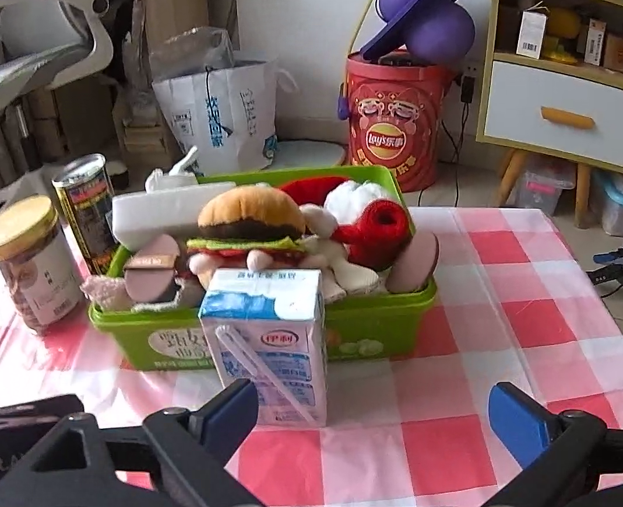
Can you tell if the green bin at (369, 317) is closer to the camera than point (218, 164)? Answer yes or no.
Yes.

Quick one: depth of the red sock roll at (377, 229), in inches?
12.3 in.

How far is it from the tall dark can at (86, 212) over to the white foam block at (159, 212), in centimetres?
9.0 cm.

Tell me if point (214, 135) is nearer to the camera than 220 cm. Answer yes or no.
Yes.

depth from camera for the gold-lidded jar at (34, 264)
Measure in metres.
0.332 m.

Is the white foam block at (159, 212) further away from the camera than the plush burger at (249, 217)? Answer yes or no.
Yes.

